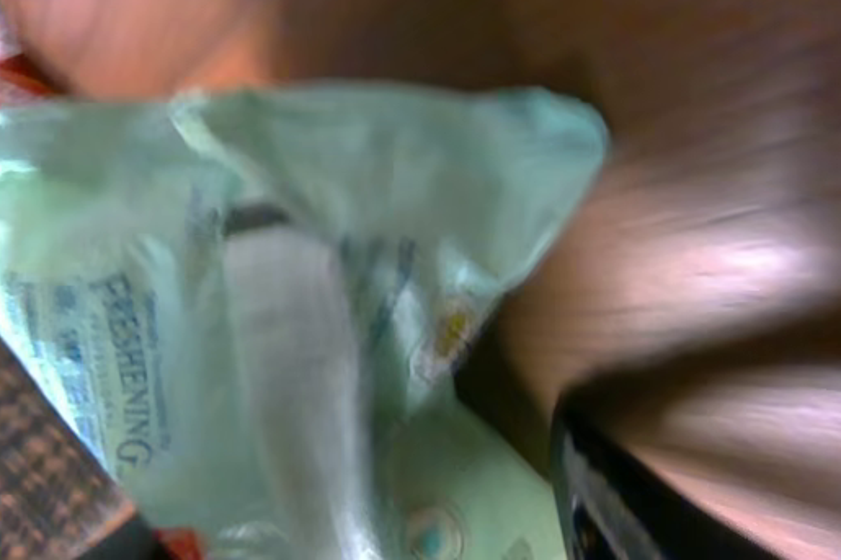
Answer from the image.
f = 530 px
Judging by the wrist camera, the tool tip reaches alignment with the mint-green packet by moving up.
